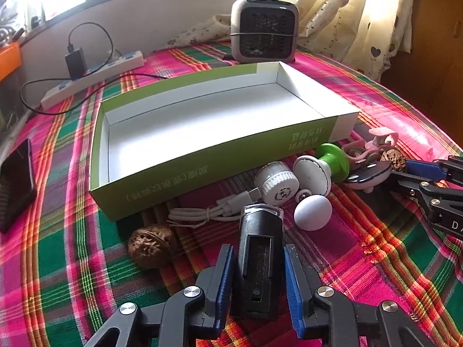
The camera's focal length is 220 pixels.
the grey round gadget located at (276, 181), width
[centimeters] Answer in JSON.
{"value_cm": 2.5}
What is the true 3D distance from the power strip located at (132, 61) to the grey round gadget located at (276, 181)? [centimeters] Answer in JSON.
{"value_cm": 42.7}
